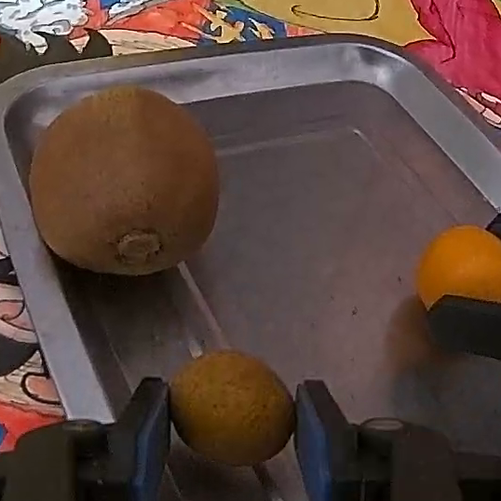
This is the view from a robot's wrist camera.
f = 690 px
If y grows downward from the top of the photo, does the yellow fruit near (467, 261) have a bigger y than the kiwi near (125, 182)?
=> Yes.
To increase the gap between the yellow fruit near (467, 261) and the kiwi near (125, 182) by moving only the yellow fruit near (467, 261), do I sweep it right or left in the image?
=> Right.
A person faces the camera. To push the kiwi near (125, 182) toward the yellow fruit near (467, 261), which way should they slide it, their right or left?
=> Left.
